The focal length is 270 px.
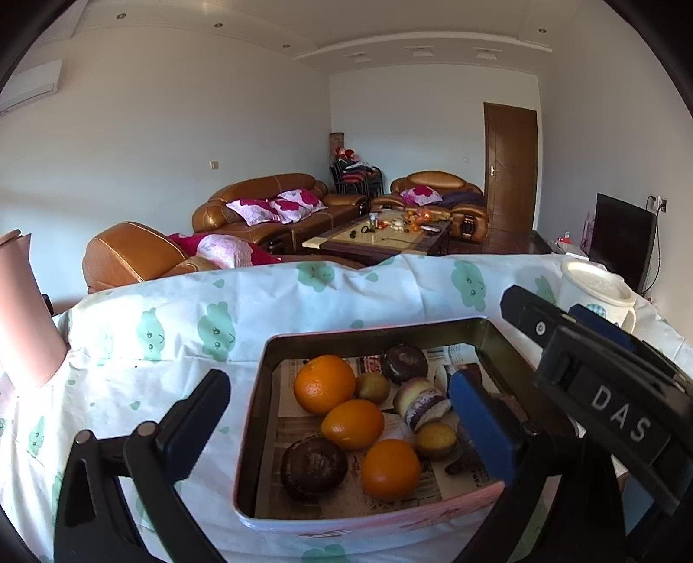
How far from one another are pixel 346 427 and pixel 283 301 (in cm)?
15.2

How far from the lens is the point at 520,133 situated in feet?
9.073

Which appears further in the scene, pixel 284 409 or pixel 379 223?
pixel 379 223

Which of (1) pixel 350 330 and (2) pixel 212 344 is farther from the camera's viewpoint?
(2) pixel 212 344

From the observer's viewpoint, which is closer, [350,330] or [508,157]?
[350,330]

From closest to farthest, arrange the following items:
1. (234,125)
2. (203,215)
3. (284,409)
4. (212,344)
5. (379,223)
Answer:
1. (284,409)
2. (212,344)
3. (379,223)
4. (203,215)
5. (234,125)

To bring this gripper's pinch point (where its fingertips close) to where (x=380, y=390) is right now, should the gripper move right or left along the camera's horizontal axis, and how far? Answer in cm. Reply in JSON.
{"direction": "right", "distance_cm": 3.1}

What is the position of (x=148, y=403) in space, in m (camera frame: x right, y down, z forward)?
(-0.183, 0.103, 0.191)

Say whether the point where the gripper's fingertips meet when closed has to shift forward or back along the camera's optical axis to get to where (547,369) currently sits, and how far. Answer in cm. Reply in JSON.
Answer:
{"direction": "back", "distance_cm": 7.1}

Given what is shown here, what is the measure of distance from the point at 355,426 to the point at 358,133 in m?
4.688

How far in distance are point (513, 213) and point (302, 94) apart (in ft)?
12.431

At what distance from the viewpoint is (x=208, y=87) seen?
74.94 inches

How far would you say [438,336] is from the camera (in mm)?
226

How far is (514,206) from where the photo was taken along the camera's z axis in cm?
336.0

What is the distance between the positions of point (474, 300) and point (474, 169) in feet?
13.692

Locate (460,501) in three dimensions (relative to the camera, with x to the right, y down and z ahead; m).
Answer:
(0.058, 0.097, 0.087)

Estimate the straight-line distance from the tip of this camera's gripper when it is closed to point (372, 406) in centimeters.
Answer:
5.5

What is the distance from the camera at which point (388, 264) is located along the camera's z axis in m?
0.297

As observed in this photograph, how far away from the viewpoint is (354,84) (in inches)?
136.09

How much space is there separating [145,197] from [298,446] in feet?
8.348

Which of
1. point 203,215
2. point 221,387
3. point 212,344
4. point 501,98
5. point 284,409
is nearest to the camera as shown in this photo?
point 221,387

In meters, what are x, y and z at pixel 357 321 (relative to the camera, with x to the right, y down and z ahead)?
(0.018, 0.025, 0.263)

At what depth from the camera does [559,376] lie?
0.054m

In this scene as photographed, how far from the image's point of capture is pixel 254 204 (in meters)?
2.258

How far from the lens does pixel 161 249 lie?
0.982 m

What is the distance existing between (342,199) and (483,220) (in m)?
1.852

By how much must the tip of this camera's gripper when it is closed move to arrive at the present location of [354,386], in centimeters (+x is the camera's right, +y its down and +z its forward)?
(1.1, 3.1, 5.4)
